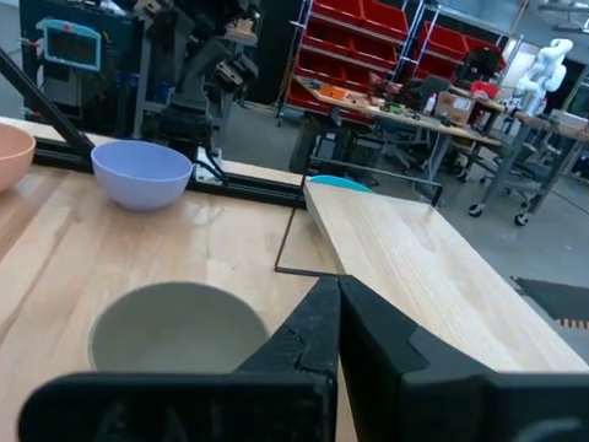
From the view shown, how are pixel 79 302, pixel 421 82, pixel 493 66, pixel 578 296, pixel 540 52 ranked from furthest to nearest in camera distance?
pixel 493 66, pixel 421 82, pixel 540 52, pixel 578 296, pixel 79 302

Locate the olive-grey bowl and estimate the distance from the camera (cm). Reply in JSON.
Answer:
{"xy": [176, 329], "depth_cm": 39.1}

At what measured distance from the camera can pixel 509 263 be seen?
9.723 feet

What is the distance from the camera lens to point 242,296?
1.692 feet

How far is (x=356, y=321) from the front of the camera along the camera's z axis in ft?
0.265

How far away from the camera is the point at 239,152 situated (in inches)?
122.78

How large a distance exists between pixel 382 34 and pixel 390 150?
1.109 metres

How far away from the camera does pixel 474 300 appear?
1.224 ft

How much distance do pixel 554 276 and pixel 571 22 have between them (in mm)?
3659

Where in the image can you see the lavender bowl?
(141, 172)

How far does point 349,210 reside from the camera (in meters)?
0.473

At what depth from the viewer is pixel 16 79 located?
22.81 inches

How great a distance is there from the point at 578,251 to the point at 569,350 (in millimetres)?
4052

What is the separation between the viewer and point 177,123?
66.6 cm

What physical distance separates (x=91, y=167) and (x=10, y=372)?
1.333 feet

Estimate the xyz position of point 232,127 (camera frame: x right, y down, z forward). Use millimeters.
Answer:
(-563, -851, 3617)

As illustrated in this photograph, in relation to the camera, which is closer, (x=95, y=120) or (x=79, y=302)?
(x=79, y=302)

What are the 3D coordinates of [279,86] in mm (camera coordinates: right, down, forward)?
(-151, -1311, 3893)

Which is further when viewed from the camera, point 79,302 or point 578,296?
point 578,296
